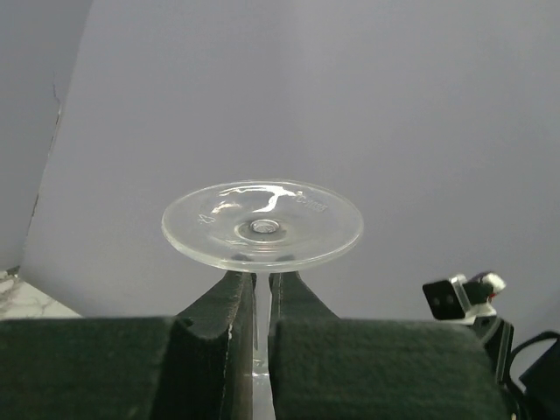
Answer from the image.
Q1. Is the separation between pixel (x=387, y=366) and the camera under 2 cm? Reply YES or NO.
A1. NO.

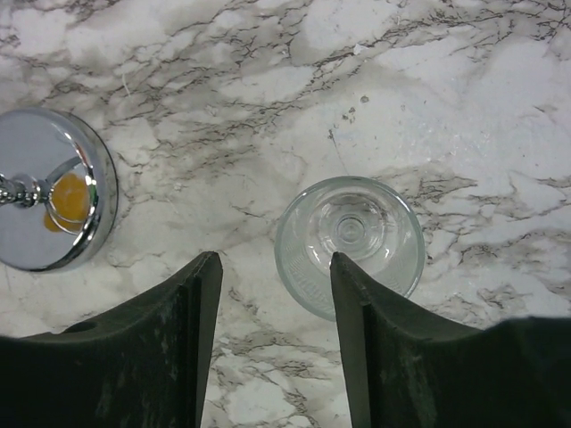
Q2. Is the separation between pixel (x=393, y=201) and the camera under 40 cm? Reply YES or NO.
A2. YES.

